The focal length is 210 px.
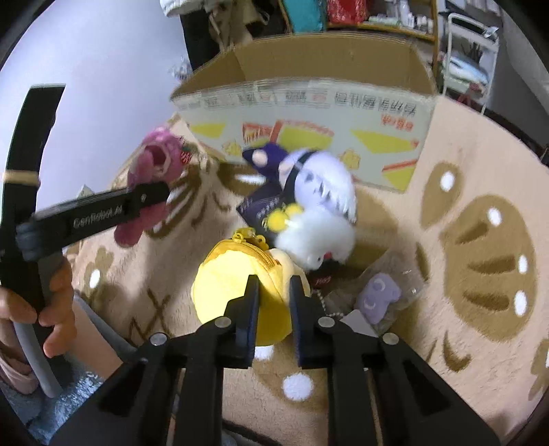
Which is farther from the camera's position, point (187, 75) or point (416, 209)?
point (187, 75)

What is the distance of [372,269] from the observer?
160 mm

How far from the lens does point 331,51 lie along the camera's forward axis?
18.4cm

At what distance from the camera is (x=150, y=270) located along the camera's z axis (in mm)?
234

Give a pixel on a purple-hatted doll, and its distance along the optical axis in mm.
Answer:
(308, 178), 142 mm

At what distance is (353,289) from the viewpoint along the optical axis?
0.16m

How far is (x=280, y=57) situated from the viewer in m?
0.21

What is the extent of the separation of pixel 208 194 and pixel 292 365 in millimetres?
211

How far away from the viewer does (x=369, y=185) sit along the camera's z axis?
194mm

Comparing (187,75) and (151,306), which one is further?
(187,75)

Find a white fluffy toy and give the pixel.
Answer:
(316, 236)

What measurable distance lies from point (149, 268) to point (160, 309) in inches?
2.31

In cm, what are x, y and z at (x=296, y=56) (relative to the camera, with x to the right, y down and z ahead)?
(3.0, -22.3, 20.7)

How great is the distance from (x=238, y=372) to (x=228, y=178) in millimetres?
218

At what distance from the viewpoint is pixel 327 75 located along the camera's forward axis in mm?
220

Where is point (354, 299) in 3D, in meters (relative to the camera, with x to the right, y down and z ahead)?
(0.065, 0.058, 0.154)

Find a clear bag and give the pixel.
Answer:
[377,298]

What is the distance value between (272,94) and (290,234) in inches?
4.18

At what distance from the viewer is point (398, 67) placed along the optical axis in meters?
0.16

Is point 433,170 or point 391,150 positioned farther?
point 433,170

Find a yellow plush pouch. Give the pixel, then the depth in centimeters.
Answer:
(233, 281), 11.9 centimeters
